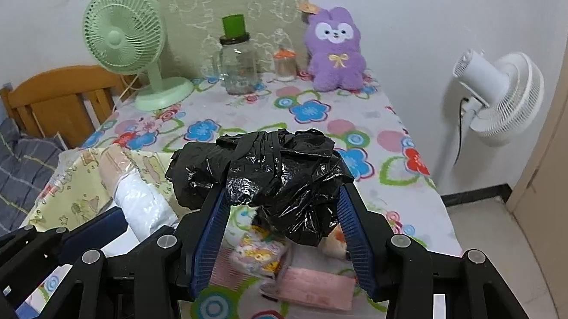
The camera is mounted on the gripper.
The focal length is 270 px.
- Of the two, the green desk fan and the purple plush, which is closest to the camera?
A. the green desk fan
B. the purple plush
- A.
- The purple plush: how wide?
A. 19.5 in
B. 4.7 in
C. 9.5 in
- B.
